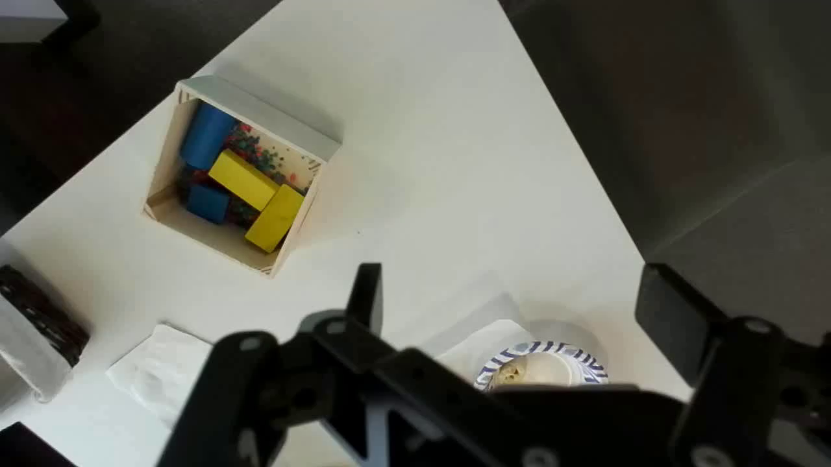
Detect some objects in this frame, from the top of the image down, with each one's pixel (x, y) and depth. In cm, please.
- blue cylinder: [210, 126]; 43.5 cm
- wooden box: [305, 152]; 40.5 cm
- yellow block: [236, 174]; 45.5 cm
- blue cube: [211, 204]; 46.6 cm
- yellow block: [274, 221]; 46.7 cm
- dark brown wicker basket: [68, 338]; 53.7 cm
- white napkin: [26, 351]; 48.6 cm
- white napkin: [467, 359]; 54.3 cm
- blue and white bowl: [588, 370]; 51.4 cm
- white napkin: [160, 373]; 57.6 cm

